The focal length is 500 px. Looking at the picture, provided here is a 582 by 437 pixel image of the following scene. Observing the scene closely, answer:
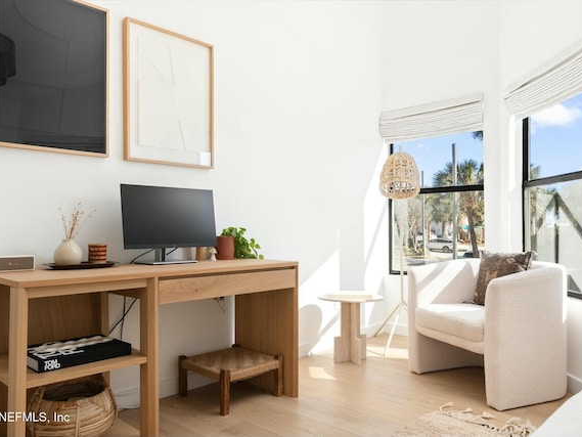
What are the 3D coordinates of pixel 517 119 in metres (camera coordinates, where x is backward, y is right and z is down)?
(-3.75, 1.70, -0.75)

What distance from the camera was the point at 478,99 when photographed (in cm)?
402

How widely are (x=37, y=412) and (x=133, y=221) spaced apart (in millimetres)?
924

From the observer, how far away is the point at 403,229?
464 cm

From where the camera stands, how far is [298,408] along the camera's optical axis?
2591 millimetres

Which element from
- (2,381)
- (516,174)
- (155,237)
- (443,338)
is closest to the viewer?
(2,381)

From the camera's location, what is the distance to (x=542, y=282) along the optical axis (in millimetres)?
2710

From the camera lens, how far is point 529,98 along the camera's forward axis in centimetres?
345

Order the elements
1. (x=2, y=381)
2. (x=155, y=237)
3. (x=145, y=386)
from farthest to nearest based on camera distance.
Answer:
(x=155, y=237) > (x=145, y=386) > (x=2, y=381)

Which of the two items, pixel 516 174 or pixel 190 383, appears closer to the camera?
pixel 190 383

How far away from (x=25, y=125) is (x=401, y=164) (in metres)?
2.73

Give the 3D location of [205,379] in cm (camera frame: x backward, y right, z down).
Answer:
(-295, -51, 96)

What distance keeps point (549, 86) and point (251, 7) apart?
2002 mm

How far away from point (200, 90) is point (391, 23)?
239 centimetres

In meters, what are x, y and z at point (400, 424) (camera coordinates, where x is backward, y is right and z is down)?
(-2.39, 0.52, 0.99)

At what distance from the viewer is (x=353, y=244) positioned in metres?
4.16

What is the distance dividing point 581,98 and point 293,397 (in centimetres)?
251

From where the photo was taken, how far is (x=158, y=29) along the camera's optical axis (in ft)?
8.85

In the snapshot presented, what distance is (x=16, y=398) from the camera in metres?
1.72

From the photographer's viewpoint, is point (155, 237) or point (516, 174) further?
point (516, 174)

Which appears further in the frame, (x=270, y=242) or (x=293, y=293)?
(x=270, y=242)

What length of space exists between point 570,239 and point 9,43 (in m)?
3.31

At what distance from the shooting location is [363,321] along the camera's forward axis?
4290 millimetres
